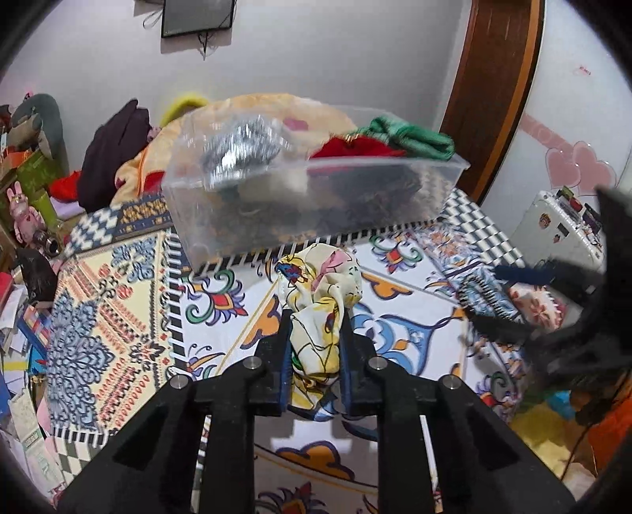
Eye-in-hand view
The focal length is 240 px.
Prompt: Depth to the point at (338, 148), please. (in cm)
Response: 19.6

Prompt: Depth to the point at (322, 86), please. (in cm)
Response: 137.2

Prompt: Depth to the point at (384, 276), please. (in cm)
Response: 18.7

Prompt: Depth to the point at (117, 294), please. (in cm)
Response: 14.6

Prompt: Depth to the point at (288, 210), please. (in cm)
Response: 16.7

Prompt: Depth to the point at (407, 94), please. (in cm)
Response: 162.6

